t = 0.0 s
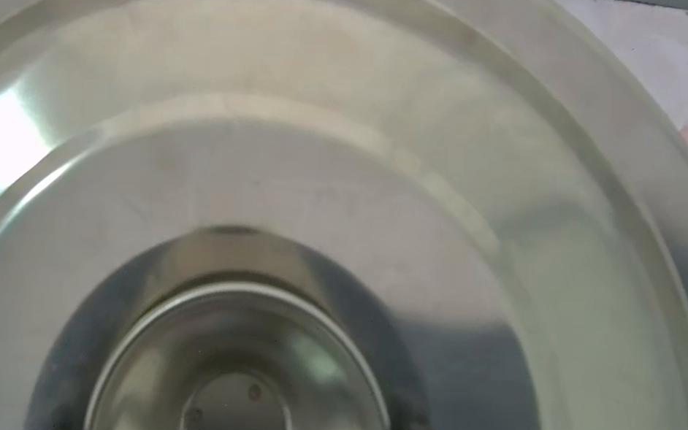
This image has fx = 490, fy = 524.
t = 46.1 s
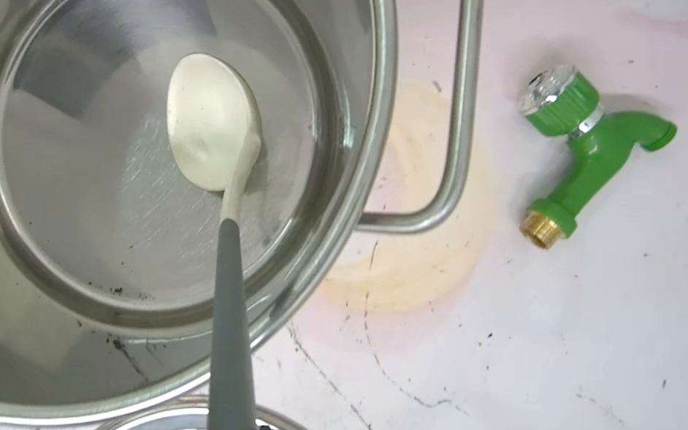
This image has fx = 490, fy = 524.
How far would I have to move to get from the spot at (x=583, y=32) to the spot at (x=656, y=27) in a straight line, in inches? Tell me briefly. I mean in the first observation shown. Roughly 10.1 inches.
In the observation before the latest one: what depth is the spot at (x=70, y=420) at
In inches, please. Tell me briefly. I'd estimate 4.4 inches.
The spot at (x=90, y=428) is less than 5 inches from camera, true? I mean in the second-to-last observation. Yes.
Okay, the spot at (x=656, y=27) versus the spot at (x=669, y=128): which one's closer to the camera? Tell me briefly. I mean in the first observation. the spot at (x=669, y=128)
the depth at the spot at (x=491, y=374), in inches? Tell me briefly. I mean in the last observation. 14.0 inches, roughly.
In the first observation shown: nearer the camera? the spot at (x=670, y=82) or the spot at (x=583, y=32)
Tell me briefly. The spot at (x=583, y=32), it seems.
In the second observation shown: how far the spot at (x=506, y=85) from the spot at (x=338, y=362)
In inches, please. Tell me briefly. Somewhere around 8.2 inches.
